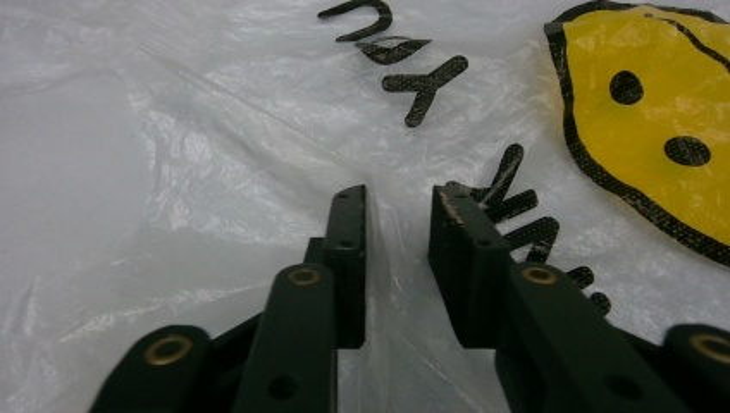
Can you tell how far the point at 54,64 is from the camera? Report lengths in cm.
15.6cm
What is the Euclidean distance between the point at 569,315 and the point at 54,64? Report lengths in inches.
8.0in
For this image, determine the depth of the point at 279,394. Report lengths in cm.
5.3cm
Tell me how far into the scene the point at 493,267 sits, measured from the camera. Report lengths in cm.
7.3cm
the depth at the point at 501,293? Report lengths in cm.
7.3cm
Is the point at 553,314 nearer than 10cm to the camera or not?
Yes
